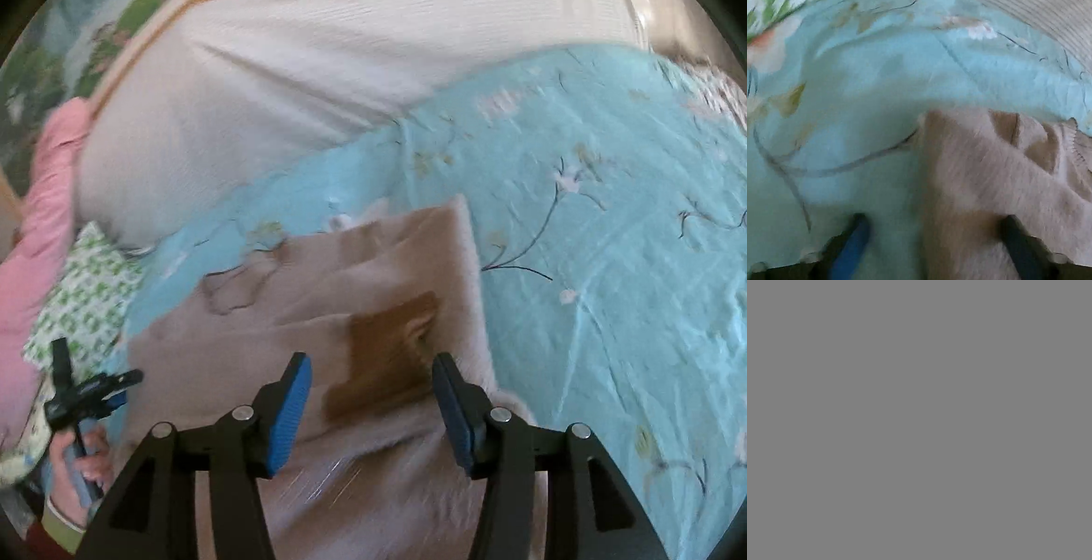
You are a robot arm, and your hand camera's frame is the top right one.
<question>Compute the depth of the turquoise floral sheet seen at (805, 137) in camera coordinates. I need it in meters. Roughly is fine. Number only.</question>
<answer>0.13</answer>
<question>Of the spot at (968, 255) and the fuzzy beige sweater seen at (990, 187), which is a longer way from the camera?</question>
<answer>fuzzy beige sweater seen at (990, 187)</answer>
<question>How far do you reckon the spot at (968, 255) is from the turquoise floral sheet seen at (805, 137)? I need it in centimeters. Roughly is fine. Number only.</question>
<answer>13</answer>
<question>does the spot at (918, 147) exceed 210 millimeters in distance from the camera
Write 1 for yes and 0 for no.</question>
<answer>0</answer>
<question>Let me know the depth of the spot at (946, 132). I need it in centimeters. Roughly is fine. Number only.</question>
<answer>13</answer>
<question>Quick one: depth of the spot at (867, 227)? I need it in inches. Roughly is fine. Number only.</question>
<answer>4</answer>
